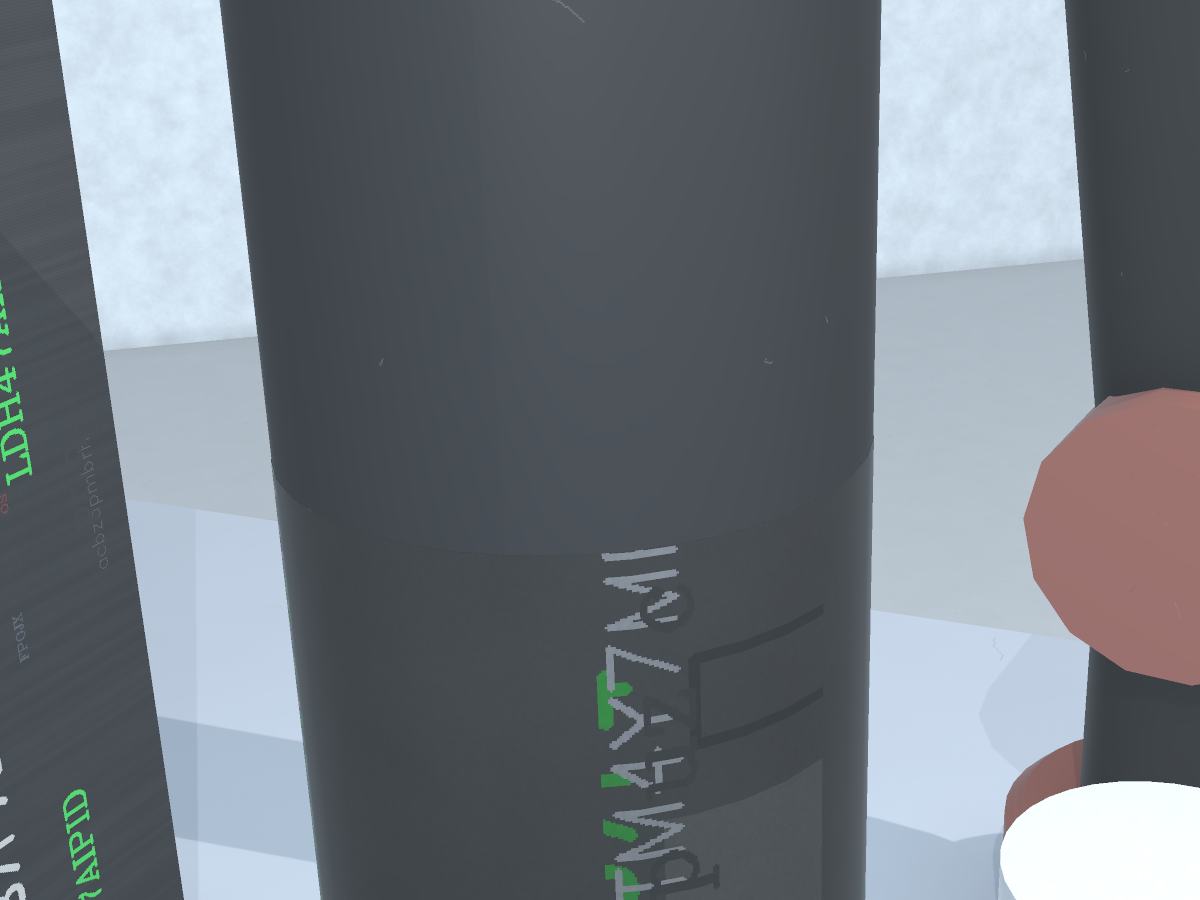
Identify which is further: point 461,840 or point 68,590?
point 68,590

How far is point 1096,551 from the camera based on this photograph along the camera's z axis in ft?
1.115

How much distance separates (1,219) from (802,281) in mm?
152

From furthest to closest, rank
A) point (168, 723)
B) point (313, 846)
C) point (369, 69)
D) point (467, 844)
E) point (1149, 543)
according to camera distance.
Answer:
point (168, 723), point (313, 846), point (1149, 543), point (467, 844), point (369, 69)

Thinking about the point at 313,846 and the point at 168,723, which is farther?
the point at 168,723

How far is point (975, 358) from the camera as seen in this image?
10.669 ft

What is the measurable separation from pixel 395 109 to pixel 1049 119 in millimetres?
3655

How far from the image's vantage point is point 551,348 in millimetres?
217

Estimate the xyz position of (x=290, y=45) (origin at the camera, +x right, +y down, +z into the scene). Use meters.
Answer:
(-0.037, -0.048, 0.216)

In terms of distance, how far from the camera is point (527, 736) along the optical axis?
9.35 inches

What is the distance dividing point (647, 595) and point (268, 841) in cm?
24.5

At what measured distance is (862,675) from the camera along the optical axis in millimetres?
266

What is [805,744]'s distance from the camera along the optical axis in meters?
0.253

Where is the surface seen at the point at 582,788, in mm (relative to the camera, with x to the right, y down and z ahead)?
(-2, 45, 240)

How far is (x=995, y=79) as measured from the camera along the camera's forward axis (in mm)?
3634

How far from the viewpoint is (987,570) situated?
2.447 m

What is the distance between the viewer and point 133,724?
358 mm

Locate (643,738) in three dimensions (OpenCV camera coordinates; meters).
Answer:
(0.006, 0.038, 0.238)

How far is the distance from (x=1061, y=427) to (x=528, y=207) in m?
2.815

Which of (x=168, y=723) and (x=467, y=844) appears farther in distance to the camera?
(x=168, y=723)

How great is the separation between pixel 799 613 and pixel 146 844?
7.08 inches

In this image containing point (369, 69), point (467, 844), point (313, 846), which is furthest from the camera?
point (313, 846)

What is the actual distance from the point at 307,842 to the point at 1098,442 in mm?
221
